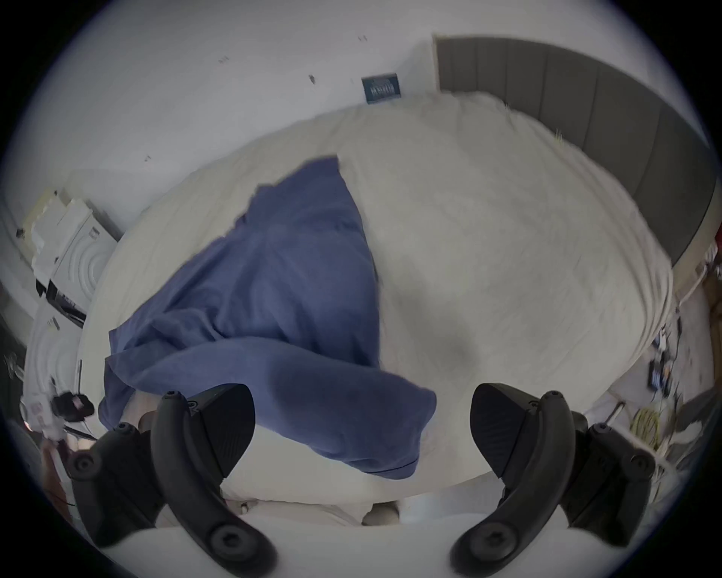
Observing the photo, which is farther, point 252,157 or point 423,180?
point 252,157

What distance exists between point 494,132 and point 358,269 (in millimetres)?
489

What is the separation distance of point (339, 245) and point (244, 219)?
0.209m

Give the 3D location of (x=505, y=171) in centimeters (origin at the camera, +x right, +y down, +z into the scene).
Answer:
(25.4, -20.7, 28.1)

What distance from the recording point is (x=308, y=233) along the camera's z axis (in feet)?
0.955

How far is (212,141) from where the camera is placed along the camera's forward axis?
0.731 m

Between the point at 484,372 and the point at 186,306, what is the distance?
0.395 m

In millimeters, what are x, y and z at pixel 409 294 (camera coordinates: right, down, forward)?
(50, 6, 214)

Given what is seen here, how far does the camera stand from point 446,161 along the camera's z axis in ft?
1.037

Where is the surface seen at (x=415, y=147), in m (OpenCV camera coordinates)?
(0.109, -0.283, 0.357)

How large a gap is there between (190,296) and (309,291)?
22.1 cm

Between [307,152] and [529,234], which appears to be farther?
[307,152]

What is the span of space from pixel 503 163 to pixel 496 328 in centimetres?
32.2

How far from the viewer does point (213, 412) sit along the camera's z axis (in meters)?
0.066

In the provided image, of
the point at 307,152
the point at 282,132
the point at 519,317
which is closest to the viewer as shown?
the point at 519,317

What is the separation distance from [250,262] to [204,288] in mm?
85

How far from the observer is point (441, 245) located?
0.236 m

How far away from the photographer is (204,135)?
0.686 meters

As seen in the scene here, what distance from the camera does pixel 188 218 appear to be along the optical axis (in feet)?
1.399

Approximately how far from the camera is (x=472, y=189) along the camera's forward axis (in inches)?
10.68

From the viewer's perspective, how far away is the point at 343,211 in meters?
0.281

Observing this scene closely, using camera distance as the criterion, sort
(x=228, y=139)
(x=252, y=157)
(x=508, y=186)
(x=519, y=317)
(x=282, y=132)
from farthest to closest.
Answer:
(x=228, y=139), (x=282, y=132), (x=252, y=157), (x=508, y=186), (x=519, y=317)

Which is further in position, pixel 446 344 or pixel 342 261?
pixel 342 261
